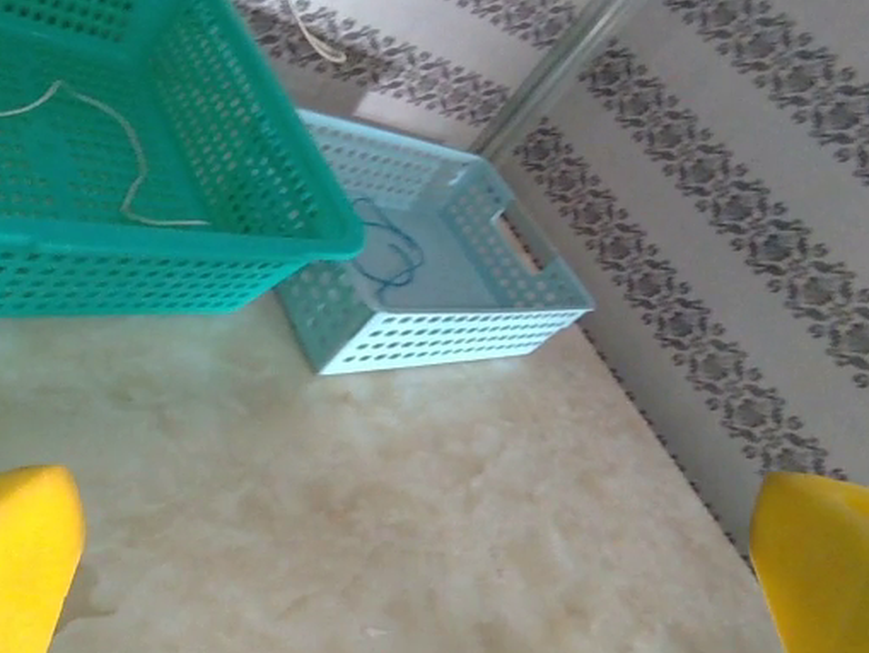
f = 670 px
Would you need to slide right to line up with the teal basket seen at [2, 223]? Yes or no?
no

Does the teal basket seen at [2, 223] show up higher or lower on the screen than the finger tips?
higher

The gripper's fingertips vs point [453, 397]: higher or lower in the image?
lower

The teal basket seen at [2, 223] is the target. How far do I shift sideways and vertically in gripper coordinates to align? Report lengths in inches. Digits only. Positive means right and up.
-6.4, -1.2

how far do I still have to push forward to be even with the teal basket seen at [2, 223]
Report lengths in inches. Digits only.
6.8

